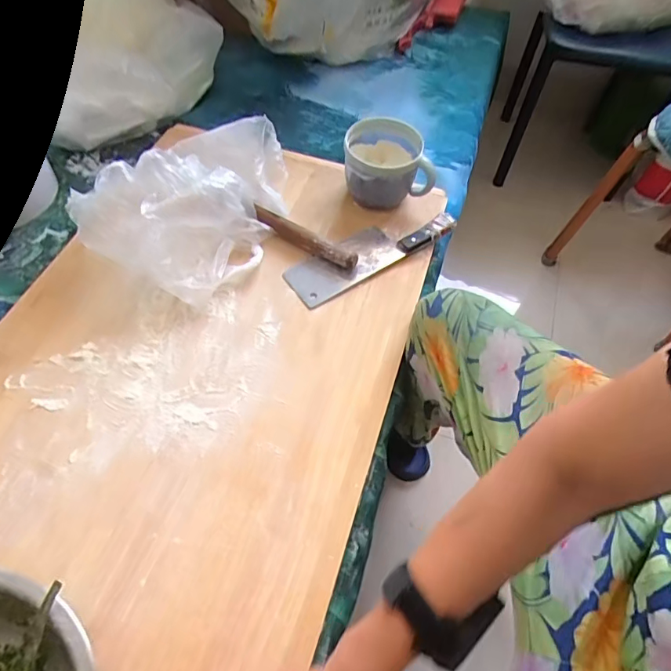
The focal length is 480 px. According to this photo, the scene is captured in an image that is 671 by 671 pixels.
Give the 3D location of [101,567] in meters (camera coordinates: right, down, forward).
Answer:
(-0.236, 0.234, 0.482)

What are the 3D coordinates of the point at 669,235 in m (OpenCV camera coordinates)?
(0.881, -0.264, 1.263)

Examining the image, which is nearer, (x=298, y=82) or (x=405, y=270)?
(x=405, y=270)

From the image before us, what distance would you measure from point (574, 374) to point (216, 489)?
39.5cm

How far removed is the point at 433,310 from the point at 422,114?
1.833 ft

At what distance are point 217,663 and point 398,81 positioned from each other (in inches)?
39.70

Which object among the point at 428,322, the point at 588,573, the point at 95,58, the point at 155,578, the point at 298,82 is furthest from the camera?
the point at 298,82

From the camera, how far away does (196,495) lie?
520 mm

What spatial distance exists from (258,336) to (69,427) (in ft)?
0.803

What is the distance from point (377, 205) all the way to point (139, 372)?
435mm

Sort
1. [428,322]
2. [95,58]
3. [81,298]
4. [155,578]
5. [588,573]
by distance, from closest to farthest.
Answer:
1. [588,573]
2. [155,578]
3. [428,322]
4. [81,298]
5. [95,58]

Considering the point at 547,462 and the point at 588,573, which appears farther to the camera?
the point at 588,573

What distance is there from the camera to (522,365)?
0.495 meters

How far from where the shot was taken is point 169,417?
0.567 m

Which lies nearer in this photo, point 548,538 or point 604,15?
point 548,538

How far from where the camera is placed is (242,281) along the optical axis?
2.209ft

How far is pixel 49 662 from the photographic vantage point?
16.97 inches

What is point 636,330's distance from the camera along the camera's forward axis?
1362 millimetres

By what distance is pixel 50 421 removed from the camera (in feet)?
1.825

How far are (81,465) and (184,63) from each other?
660 mm

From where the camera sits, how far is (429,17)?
104.4cm

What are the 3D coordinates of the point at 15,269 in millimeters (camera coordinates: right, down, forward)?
(-458, -95, 684)

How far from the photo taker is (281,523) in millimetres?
510
